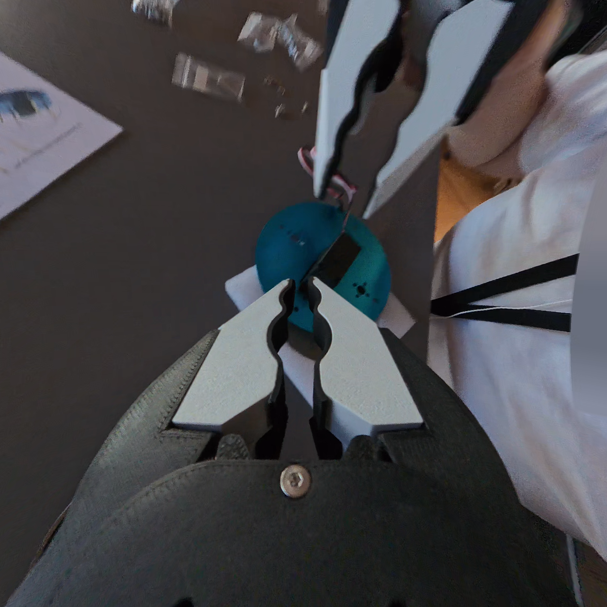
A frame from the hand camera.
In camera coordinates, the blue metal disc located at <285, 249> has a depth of 20 centimetres.
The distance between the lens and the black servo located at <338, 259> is 18 centimetres.
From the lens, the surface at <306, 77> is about 31 centimetres away.
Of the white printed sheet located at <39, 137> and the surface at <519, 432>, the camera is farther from the surface at <519, 432>.
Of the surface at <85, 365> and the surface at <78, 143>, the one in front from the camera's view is the surface at <85, 365>.
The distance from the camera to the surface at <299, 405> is 18 centimetres.
